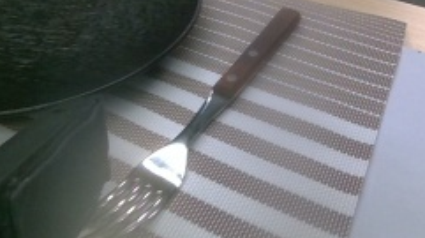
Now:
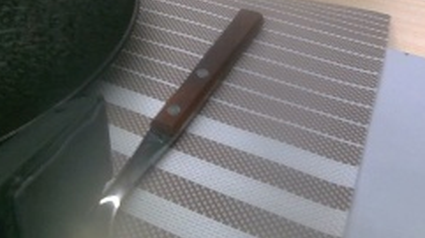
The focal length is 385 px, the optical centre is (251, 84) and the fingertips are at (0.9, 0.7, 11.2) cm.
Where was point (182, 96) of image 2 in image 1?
[237, 69]
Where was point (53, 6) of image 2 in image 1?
out of view
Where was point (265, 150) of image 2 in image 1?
[303, 114]
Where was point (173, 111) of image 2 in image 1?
[231, 79]
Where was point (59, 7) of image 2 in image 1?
out of view
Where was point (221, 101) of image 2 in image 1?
[266, 77]
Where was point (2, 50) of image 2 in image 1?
[89, 27]
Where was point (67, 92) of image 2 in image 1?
[149, 59]
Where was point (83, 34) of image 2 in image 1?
[155, 18]
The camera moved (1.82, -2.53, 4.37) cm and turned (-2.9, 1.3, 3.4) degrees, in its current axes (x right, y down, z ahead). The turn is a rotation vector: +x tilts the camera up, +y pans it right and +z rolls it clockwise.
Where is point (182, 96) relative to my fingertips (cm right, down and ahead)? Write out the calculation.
Match in image 1: (237, 69)
Lens distortion: small
With the camera's turn undone = (237, 69) rotated by (2.9, -1.3, -3.4) degrees = (227, 51)
Shift in x = 227 - 182 = 45 px
Pixels from centre = 227 - 251 = -24 px
Depth = (focal length * move right - pixels from centre * move ahead) / shift = (385 * 1.82 - (-24) * 4.37) / 45 = (700.7 - (-104.88)) / 45 = 805.58 / 45 = 17.9 cm
Right of the camera = (x - centre x) * depth / focal length = (182 - 251) * 17.9 / 385 = -3.2 cm
Down from the camera = (y - centre y) * depth / focal length = (96 - 84) * 17.9 / 385 = 0.6 cm
From the fingertips = (right, down, depth) - fingertips = (-3.2, 0.6, 17.9) - (0.9, 0.7, 11.2) = (-4.1, -0.1, 6.7) cm
Is that point where the fingertips would close? no
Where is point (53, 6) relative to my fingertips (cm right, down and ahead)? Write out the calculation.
Match in image 1: out of view, so can't triangulate
Depth by eye: about 22.7 cm
Right of the camera = (x - centre x) * depth / focal length = (53 - 251) * 22.7 / 385 = -11.7 cm
Down from the camera = (y - centre y) * depth / focal length = (6 - 84) * 22.7 / 385 = -4.6 cm
From the fingertips = (right, down, depth) - fingertips = (-11.7, -4.6, 22.7) - (0.9, 0.7, 11.2) = (-12.6, -5.3, 11.5) cm
Is that point where the fingertips would close? no
